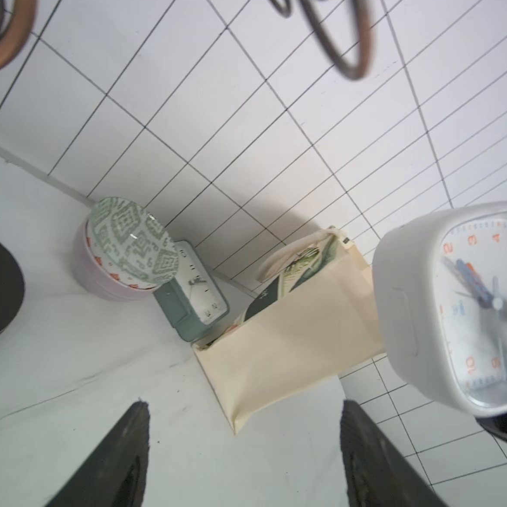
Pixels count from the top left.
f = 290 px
Hit the white alarm clock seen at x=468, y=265 sideways toward the nearest side edge of the frame. Which way is that, left or right?
right

If the white alarm clock were dragged vertically to the bottom of the photo, would the bottom-left quarter contain it?
no

